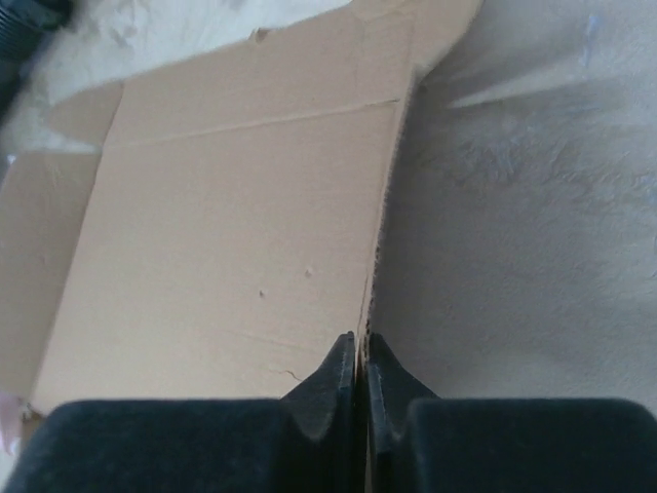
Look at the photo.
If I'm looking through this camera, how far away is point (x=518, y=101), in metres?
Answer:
0.175
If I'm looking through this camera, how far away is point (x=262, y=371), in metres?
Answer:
0.234
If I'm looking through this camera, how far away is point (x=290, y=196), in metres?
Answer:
0.238
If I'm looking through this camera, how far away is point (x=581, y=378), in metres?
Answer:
0.157
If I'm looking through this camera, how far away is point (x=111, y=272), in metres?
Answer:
0.319
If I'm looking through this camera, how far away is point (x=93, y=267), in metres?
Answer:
0.331
